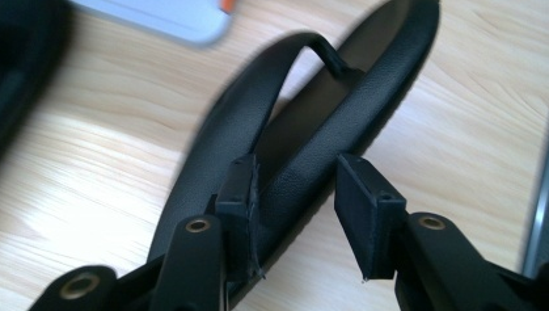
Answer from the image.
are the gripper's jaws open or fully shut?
they're open, with a gap between them.
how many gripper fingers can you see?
two fingers
Which is nearer to the camera, would you say: the spot at (311,156) or the point at (545,215)?
spot at (311,156)
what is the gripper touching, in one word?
sandal
